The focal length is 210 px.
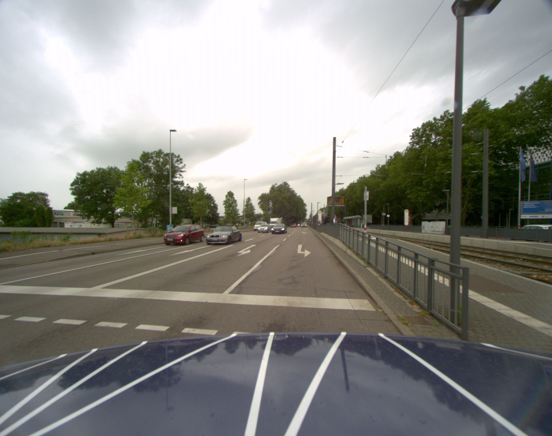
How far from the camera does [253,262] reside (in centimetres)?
889

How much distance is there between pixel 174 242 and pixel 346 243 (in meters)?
11.6

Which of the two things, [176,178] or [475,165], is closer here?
[475,165]

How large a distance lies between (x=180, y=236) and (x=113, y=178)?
37.1m

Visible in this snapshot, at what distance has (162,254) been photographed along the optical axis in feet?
38.0

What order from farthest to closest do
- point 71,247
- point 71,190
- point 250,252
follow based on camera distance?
point 71,190, point 71,247, point 250,252

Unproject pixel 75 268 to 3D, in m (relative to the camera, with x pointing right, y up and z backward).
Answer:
(-7.96, -2.01, -8.19)

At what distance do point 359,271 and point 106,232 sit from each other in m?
33.6

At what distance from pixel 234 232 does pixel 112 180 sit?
35.7 meters

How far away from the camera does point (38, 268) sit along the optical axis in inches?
325

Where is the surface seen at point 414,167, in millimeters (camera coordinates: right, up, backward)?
(26251, 9384, -41226)

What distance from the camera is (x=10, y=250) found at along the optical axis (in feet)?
35.7

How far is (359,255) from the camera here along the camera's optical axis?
7.67 metres

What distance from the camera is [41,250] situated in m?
11.8

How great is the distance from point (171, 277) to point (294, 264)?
4.52m

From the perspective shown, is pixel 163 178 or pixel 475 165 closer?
pixel 475 165

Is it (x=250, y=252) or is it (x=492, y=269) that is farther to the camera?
(x=250, y=252)

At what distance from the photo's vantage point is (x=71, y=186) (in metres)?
41.4

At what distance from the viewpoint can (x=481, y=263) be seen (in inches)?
357

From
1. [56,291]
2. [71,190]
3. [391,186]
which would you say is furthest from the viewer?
[391,186]

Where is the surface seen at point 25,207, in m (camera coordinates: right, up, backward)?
(-64.88, 2.58, -53.97)

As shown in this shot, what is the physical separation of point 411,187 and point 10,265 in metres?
48.7

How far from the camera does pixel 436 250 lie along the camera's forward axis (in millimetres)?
14043
